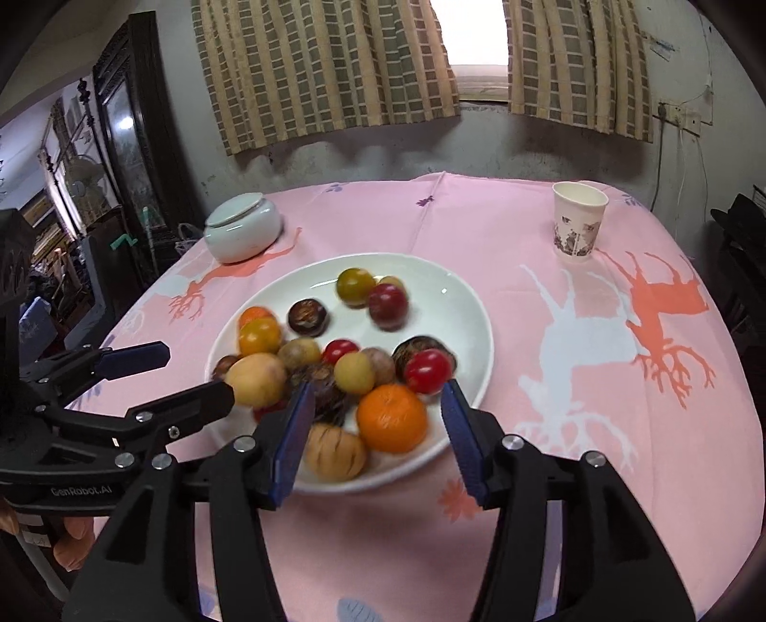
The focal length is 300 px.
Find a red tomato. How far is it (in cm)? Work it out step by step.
Position in the image: (426, 372)
Edges: (412, 390), (442, 352)
Size in the image = √((442 - 412)² + (390 - 352)²) = 48 px
True size ≈ 3.1 cm
Depth = focal length · true size / size in the image = 300 · 3.1 / 48 = 19.4 cm
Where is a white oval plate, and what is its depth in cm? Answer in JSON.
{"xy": [448, 312], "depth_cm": 26.7}
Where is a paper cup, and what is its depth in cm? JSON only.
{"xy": [578, 204], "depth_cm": 24.4}
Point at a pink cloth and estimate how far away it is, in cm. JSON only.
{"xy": [589, 370], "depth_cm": 19.9}
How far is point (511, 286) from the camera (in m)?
0.290
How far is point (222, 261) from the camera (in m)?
0.445
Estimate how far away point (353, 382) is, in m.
0.180
